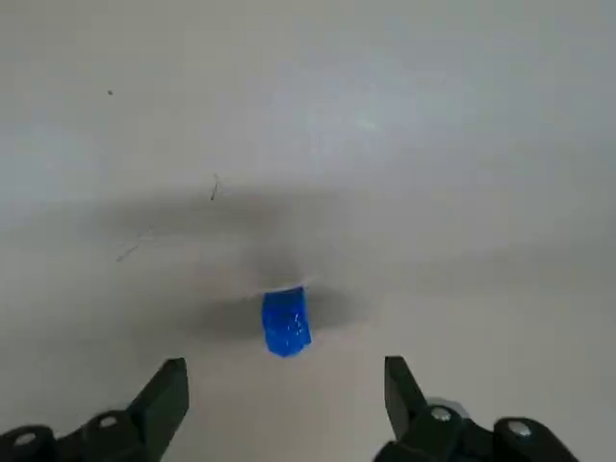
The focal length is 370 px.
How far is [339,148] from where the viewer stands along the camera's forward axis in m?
0.27

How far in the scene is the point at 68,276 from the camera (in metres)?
0.28

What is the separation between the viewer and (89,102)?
0.26 m

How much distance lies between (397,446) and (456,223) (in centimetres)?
23.1

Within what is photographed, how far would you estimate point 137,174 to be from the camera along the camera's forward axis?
0.27 meters

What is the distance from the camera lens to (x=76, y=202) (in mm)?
270

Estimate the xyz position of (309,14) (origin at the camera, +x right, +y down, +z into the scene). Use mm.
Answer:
(0, -149, 254)

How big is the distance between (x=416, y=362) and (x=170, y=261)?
21.2 cm

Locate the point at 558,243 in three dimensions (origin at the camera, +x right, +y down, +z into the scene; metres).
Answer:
(0.195, 0.008, 0.290)

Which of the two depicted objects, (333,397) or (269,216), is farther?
(333,397)

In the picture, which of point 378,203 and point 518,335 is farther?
point 518,335

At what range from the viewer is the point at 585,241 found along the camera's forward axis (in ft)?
0.95

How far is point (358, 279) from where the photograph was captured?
29.0 centimetres

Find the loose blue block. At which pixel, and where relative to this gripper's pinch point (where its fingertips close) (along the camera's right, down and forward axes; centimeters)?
[285,321], offset (-0.7, 0.5, 9.2)

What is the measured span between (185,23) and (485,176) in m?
0.24

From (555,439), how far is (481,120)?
0.770ft

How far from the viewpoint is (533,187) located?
0.922ft

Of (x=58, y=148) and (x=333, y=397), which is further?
(x=333, y=397)
